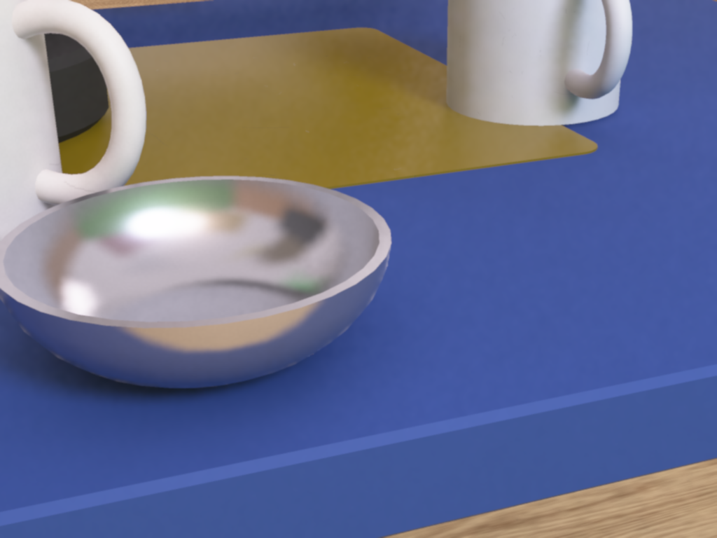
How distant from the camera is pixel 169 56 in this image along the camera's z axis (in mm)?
606

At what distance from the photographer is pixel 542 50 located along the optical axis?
460mm

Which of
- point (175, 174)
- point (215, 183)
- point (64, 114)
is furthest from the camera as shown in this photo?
point (64, 114)

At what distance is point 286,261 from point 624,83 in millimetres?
282

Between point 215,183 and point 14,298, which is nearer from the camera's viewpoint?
point 14,298

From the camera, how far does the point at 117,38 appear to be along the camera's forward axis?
31.6cm

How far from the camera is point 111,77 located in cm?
31.6

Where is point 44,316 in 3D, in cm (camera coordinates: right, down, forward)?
(-7.0, 1.0, 24.6)

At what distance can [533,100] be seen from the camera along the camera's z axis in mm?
469

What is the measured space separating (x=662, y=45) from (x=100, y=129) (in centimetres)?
31.9

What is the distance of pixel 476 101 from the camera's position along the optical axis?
18.94 inches

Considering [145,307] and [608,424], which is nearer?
[608,424]

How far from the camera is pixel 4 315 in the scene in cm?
31.2

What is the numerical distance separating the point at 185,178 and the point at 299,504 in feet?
0.38

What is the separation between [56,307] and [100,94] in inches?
8.23

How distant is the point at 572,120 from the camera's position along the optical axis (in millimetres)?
474

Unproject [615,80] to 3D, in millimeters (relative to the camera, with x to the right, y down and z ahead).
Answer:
(101, -74, 436)
